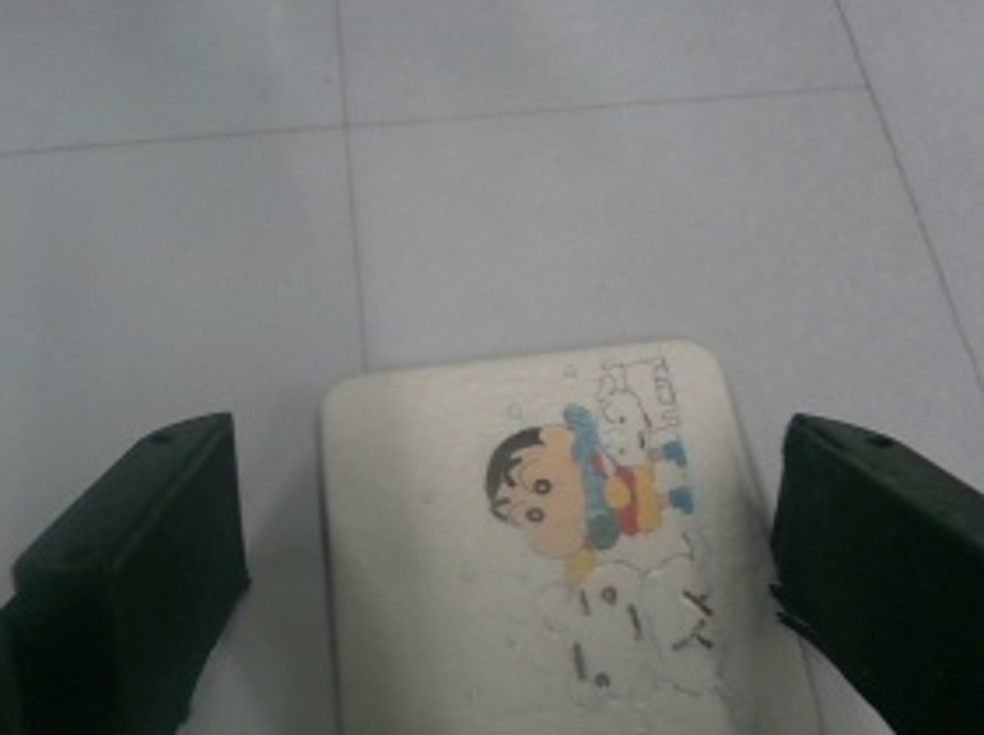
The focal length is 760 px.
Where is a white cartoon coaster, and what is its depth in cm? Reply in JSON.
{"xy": [572, 656], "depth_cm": 9.4}
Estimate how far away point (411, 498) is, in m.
0.101
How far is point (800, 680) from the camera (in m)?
0.095
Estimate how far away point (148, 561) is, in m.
0.069
